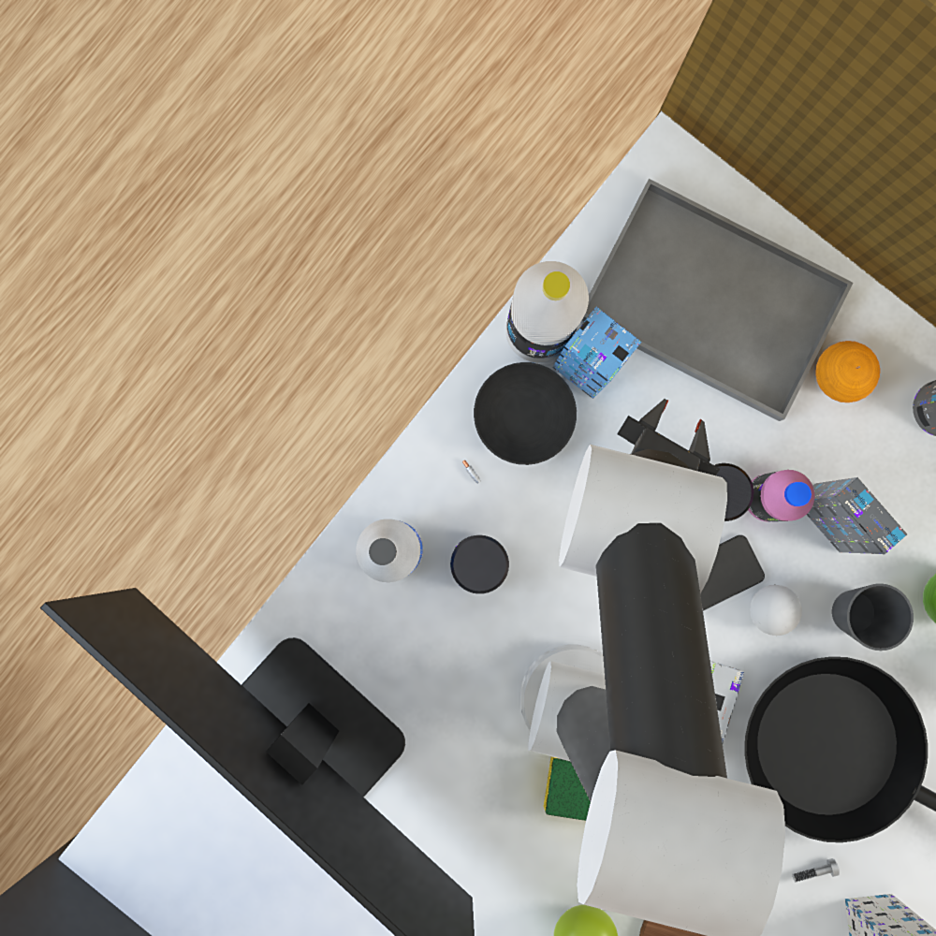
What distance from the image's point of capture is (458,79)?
2.62 m

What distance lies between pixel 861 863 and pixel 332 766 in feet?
2.34

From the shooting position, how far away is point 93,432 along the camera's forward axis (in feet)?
8.44

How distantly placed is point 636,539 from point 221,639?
168.0 cm

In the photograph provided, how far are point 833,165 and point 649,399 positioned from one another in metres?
0.38

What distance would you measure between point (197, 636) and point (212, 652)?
44 mm

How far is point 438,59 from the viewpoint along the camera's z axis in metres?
2.62

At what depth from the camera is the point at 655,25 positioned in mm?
2632

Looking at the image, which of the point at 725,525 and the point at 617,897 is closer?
the point at 617,897

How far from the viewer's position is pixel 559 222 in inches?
102.67

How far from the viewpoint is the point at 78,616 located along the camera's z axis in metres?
1.29

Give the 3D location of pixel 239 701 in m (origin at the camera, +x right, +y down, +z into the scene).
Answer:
(-0.273, 0.279, 1.511)

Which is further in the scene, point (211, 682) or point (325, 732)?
point (325, 732)

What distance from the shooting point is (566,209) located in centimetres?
260.9

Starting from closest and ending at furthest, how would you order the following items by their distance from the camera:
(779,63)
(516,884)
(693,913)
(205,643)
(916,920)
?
(693,913) → (779,63) → (916,920) → (516,884) → (205,643)

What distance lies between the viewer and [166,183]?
2.60 meters

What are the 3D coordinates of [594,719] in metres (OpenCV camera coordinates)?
(0.125, 0.248, 1.247)

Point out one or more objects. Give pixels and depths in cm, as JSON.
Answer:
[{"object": "bolt", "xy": [818, 871], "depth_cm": 166.2}, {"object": "bottle", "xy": [782, 496], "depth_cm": 157.4}]
